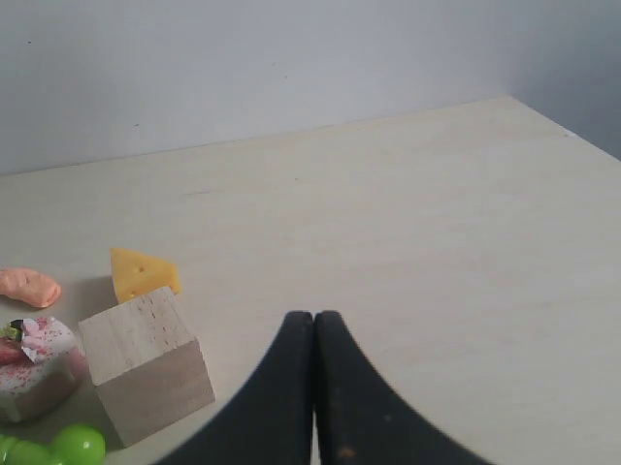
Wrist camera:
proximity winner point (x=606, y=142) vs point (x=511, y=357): Point (x=511, y=357).
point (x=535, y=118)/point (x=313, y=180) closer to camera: Point (x=313, y=180).
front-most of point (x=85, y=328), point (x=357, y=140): Point (x=85, y=328).
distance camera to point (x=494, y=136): 25 inches.
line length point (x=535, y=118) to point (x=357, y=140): 10 inches.
